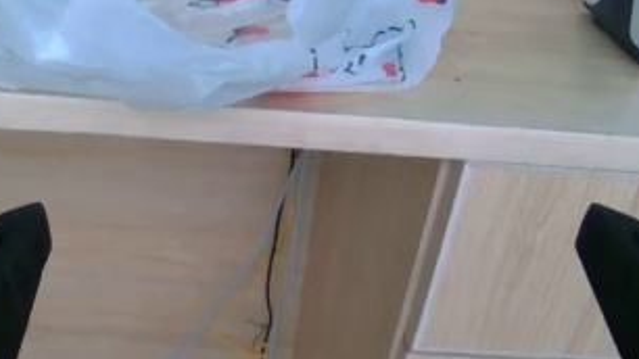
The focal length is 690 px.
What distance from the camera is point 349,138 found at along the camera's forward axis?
1.074 ft

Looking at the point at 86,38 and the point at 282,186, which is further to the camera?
the point at 282,186

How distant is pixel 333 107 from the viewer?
0.327 m

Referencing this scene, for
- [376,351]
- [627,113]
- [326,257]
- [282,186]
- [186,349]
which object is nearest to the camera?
[627,113]

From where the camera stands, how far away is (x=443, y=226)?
14.53 inches

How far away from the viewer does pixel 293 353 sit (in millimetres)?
892

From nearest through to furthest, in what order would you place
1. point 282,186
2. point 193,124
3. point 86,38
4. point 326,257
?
point 86,38 < point 193,124 < point 326,257 < point 282,186

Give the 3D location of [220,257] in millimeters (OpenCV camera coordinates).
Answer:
(-135, 102, 859)

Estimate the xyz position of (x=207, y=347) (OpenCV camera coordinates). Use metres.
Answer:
(-0.167, 0.241, 0.937)

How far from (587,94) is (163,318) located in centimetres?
68.2

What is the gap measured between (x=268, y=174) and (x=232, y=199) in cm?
5.7

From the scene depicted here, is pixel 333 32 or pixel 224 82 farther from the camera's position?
pixel 333 32

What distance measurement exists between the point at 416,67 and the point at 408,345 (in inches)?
6.52

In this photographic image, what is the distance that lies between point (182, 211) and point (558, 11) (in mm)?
493

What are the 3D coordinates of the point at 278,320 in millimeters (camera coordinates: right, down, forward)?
(-63, 193, 902)

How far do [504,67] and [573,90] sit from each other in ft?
0.131

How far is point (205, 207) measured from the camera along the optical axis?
0.819 metres

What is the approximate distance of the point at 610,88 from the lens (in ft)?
1.283

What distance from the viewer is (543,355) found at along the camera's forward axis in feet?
1.321

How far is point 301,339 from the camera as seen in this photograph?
83.3cm

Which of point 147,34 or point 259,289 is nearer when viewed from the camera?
point 147,34

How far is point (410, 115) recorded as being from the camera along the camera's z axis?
13.11 inches

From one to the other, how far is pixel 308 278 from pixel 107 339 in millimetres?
336
